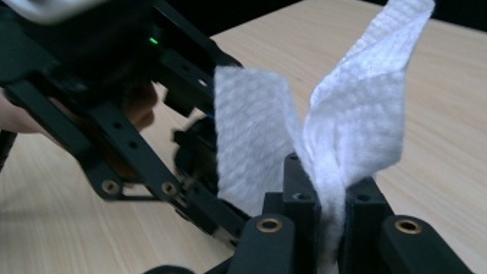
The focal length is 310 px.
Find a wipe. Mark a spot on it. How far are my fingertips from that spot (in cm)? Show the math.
Where the fingertips would meet: pixel (313, 169), depth ≈ 11.2 cm
Wipe: pixel (346, 142), depth ≈ 8.8 cm
Forward = object depth - fingertip depth = 8.8 - 11.2 = -2.4 cm
Right of the fingertips ≈ 0.7 cm
Down from the fingertips ≈ -0.9 cm
Total distance = sqrt(forward^2 + right^2 + down^2) = sqrt((-2.4)^2 + 0.7^2 + (-0.9)^2) = 2.7 cm
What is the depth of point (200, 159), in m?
0.162
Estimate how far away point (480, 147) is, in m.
0.283
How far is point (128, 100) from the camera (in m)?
0.168
